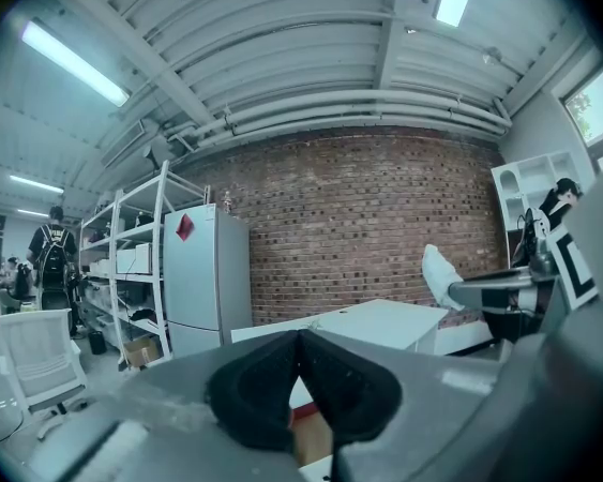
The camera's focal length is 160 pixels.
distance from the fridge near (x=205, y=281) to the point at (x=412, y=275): 6 ft
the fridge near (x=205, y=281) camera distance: 3 ft
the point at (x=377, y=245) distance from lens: 5 ft
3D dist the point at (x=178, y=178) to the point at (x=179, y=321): 4 ft
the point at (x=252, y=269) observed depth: 5 ft
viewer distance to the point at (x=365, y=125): 5 ft
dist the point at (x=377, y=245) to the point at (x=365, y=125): 4 ft
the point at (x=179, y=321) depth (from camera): 3 ft
